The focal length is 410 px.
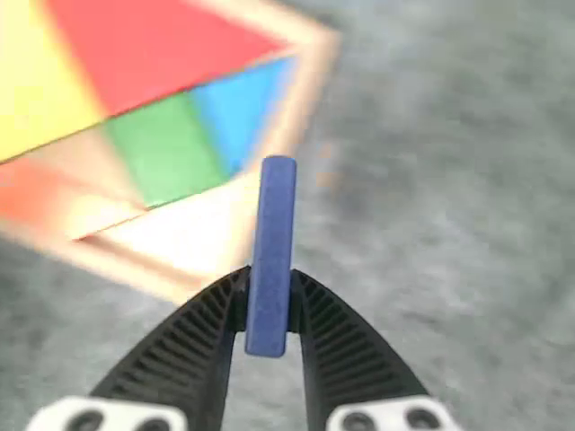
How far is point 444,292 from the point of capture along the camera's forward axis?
17.0 cm

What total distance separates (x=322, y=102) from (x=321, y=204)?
3.9 cm

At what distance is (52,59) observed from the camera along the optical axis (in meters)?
0.14

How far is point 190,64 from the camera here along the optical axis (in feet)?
0.45

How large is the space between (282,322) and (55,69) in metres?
0.12

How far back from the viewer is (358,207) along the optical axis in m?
0.16

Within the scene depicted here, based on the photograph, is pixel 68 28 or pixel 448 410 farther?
pixel 448 410

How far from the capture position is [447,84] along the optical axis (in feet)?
0.46

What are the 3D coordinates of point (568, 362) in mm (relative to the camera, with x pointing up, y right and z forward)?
(-66, 124, 176)

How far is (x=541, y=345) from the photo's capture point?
0.572ft

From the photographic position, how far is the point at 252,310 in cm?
11.0

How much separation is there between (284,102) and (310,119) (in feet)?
0.04

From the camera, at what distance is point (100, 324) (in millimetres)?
184

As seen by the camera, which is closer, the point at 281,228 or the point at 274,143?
the point at 281,228

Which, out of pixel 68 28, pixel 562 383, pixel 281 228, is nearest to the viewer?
pixel 281 228

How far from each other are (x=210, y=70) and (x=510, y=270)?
0.14m

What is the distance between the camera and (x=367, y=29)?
0.450 feet

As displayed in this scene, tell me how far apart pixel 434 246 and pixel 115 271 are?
129 millimetres

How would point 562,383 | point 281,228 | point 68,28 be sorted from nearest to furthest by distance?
point 281,228 < point 68,28 < point 562,383

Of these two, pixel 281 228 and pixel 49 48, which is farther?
pixel 49 48

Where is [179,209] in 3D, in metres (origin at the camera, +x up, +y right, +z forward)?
(0.000, -0.042, 0.164)

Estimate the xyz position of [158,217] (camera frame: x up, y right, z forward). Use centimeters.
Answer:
(-0.3, -5.0, 16.5)

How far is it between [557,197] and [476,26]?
0.07m
